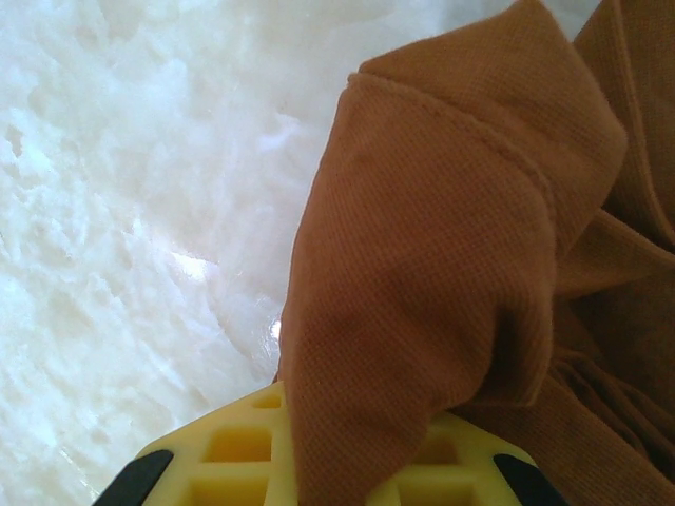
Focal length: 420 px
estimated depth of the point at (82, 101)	17cm
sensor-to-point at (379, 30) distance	13cm
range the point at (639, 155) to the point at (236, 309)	14cm
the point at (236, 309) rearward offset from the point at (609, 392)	6cm
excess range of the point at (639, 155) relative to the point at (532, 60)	4cm
